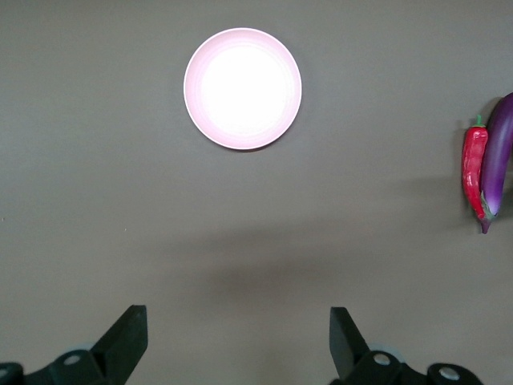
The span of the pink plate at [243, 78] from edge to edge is 197mm.
